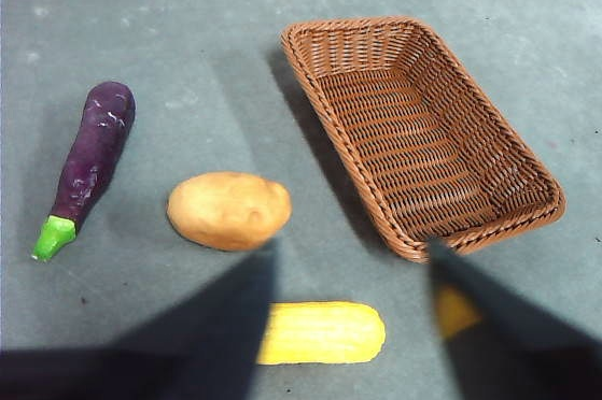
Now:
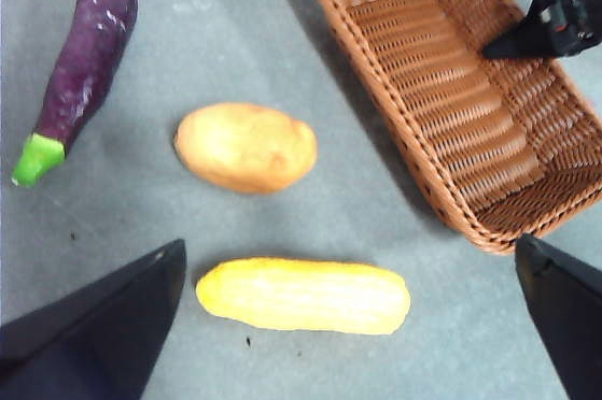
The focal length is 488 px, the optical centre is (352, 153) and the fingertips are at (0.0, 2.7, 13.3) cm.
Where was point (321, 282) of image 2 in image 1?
[299, 317]
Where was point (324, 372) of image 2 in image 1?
out of view
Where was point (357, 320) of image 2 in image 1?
[336, 351]
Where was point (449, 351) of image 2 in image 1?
[432, 379]
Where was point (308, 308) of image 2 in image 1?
[289, 341]
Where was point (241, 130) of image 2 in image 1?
[221, 192]
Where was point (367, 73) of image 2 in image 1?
[331, 133]
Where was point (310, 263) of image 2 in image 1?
[290, 304]
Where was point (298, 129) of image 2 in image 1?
[272, 188]
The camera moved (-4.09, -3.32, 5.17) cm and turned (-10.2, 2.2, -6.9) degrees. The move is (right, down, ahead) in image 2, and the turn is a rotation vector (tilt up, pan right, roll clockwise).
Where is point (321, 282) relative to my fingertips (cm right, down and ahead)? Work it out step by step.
In image 1: (299, 317)
Lens distortion: small
Without the rotation = (299, 317) rotated by (10.2, -2.2, 6.9) degrees = (269, 217)
Parallax in y = 217 - 282 = -65 px
Pixels from centre = 217 - 153 = 64 px
Depth = (focal length * move down - pixels from centre * move ahead) / parallax = (488 * (-3.32) - 64 * 5.17) / (-65) = (-1620.16 - 330.88) / (-65) = -1951.04 / (-65) = 30.0 cm
Right of the camera = (x - centre x) * depth / focal length = (321 - 352) * 30.0 / 488 = -1.9 cm
Down from the camera = (y - centre y) * depth / focal length = (282 - 153) * 30.0 / 488 = 7.9 cm
From the fingertips = (right, down, depth) - fingertips = (-1.9, 7.9, 30.0) - (0.0, 2.7, 13.3) = (-1.9, 5.2, 16.7) cm
Is that point where the fingertips would close? no
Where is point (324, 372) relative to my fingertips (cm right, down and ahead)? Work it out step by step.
In image 1: out of view, so can't triangulate
Estimated depth ≈ 31.9 cm
Right of the camera = (x - centre x) * depth / focal length = (324 - 352) * 31.9 / 488 = -1.8 cm
Down from the camera = (y - centre y) * depth / focal length = (372 - 153) * 31.9 / 488 = 14.3 cm
From the fingertips = (right, down, depth) - fingertips = (-1.8, 14.3, 31.9) - (0.0, 2.7, 13.3) = (-1.8, 11.6, 18.6) cm
Is that point where the fingertips would close? no
